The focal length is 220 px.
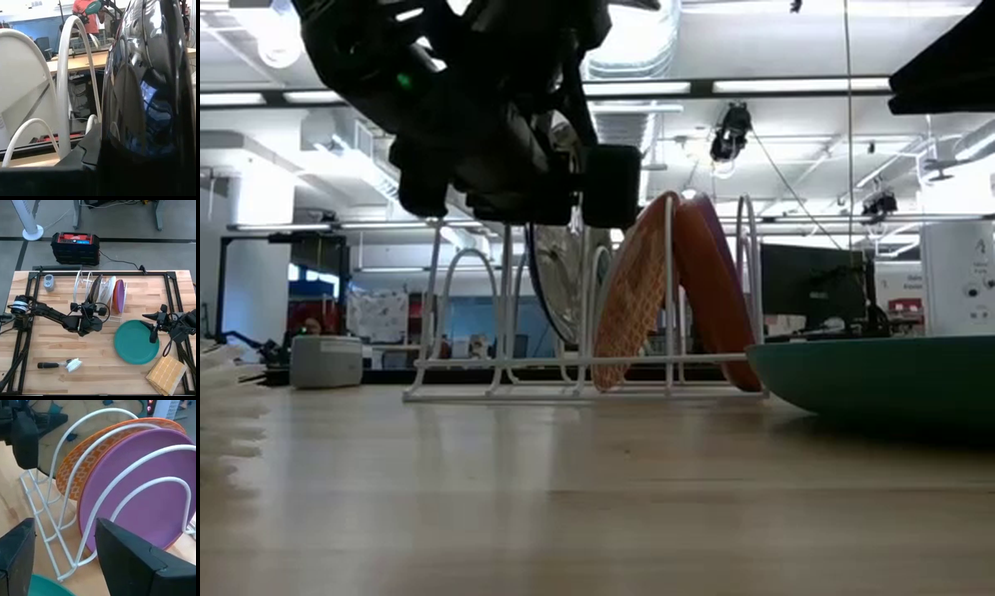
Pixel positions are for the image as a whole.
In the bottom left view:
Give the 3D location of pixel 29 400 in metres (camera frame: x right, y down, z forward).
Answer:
(-0.101, -0.146, 0.307)

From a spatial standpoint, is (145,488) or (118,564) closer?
(118,564)

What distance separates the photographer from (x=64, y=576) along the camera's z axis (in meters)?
0.30

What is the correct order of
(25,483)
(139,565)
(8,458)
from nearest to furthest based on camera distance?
(139,565), (25,483), (8,458)

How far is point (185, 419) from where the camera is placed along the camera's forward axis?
3.55m

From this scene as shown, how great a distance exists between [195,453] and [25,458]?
21.4cm

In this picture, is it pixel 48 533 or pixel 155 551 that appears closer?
pixel 155 551

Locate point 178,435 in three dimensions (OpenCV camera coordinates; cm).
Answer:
(9.3, -7.5, 28.1)

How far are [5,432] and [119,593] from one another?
280 mm

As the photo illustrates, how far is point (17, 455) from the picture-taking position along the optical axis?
25.8 cm

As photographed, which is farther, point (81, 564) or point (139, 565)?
point (81, 564)

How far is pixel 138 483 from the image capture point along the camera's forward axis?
0.954ft

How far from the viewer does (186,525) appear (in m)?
0.35

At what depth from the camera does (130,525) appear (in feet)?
1.05

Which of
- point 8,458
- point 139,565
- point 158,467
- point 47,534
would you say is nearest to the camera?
point 139,565

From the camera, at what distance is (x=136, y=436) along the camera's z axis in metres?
0.26

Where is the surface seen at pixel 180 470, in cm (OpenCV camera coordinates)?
(10.4, -3.6, 30.9)

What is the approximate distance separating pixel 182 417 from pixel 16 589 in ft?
13.11

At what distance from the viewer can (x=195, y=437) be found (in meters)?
3.03

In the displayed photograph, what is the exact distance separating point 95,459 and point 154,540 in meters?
0.16

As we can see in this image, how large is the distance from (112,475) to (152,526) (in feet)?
0.38

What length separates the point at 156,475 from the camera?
29.6 cm

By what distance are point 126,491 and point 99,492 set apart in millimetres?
37
